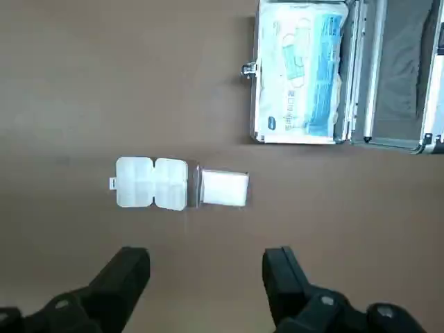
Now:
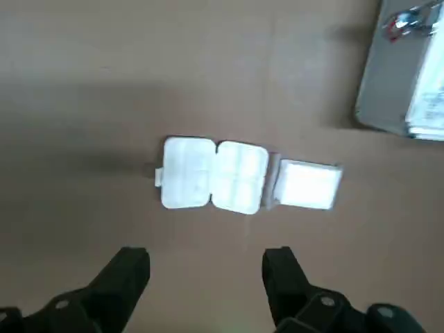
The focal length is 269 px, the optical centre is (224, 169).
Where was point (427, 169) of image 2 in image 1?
[321, 173]
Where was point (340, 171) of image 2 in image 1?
[247, 176]
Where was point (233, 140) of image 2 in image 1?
[166, 157]
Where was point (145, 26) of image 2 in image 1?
[104, 88]
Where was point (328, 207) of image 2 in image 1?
[243, 204]
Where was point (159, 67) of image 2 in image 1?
[114, 112]
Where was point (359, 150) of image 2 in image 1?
[262, 160]
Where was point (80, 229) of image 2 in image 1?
[66, 227]
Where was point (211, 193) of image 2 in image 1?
[153, 196]
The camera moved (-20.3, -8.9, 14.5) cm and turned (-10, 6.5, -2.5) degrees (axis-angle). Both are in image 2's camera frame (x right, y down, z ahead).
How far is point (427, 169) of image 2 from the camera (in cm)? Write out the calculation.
Match in image 1: (321, 173)
Lens distortion: small
Without the rotation = (321, 173) rotated by (10, -6.5, 2.5) degrees = (289, 130)
Disparity in x = 289 - 427 = -138 px
Pixels from centre = 289 - 224 = 65 px
Depth = (focal length × move right - pixels from centre × move ahead) / disparity = (269 × (-20.3) - 65 × 14.5) / (-138) = (-5460.7 - 942.5) / (-138) = -6403.2 / (-138) = 46.4 cm
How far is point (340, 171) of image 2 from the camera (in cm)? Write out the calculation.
Match in image 1: (247, 176)
Lens distortion: small
Without the rotation = (247, 176) rotated by (10, -6.5, 2.5) degrees = (217, 129)
Disparity in x = 217 - 340 = -123 px
Pixels from centre = 217 - 224 = -7 px
Depth = (focal length × move right - pixels from centre × move ahead) / disparity = (269 × (-20.3) - (-7) × 14.5) / (-123) = (-5460.7 - (-101.5)) / (-123) = -5359.2 / (-123) = 43.6 cm
